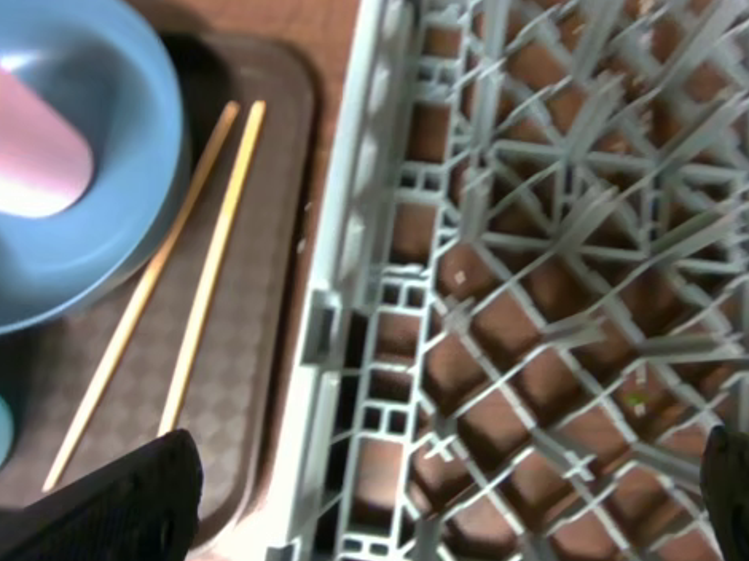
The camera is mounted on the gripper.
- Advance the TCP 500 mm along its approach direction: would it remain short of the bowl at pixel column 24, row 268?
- nope
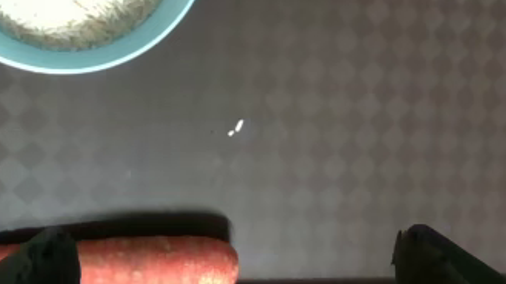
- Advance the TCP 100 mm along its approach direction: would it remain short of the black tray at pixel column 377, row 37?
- yep
